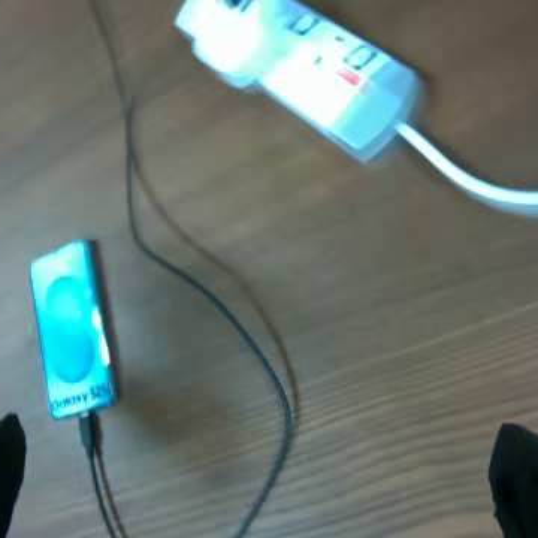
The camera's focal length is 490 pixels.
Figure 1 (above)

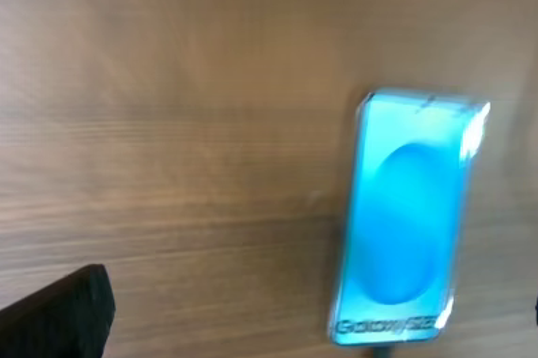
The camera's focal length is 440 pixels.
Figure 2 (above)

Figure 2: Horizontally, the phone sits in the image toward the right.
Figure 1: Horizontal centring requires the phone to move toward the right.
